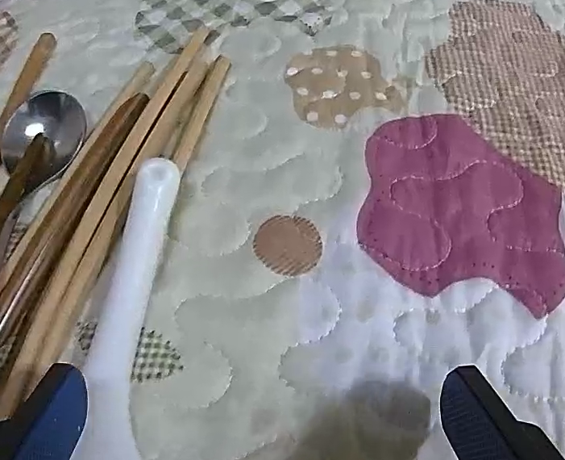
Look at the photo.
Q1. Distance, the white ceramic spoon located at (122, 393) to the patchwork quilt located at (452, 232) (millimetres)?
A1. 113 mm.

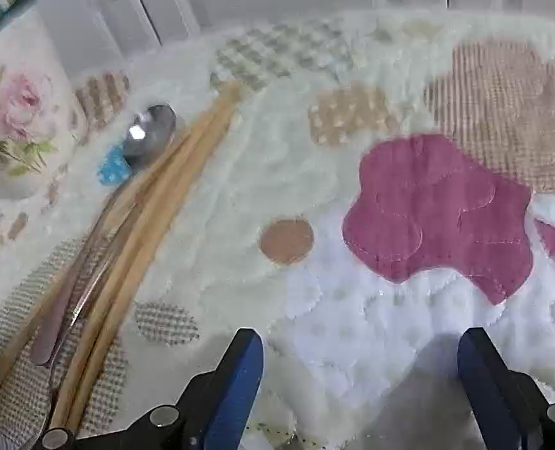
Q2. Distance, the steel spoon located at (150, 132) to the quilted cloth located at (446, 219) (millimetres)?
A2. 164 mm.

